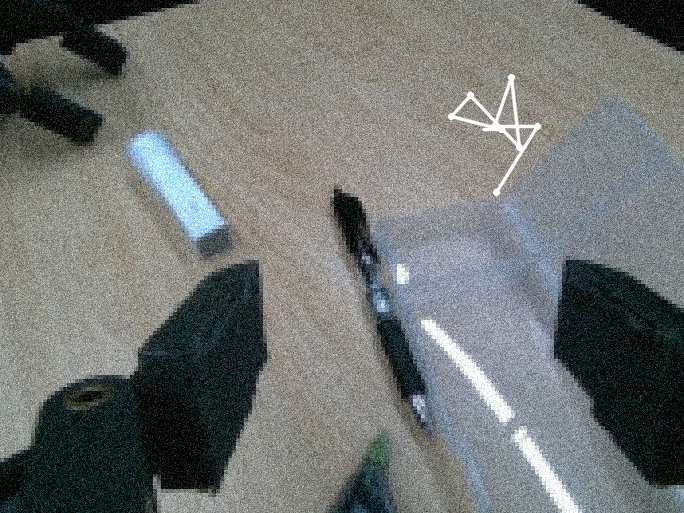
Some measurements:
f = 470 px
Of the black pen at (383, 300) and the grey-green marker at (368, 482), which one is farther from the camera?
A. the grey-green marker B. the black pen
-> B.
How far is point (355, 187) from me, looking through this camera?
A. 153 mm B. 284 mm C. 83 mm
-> B.
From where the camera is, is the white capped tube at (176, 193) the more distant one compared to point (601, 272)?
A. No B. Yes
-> B.
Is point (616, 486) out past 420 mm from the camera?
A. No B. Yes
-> A.
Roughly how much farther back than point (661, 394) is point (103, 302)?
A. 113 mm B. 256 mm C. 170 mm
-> C.
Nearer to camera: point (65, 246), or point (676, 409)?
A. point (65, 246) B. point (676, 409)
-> B.
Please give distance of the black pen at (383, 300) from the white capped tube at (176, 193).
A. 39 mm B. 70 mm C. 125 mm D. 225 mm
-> C.
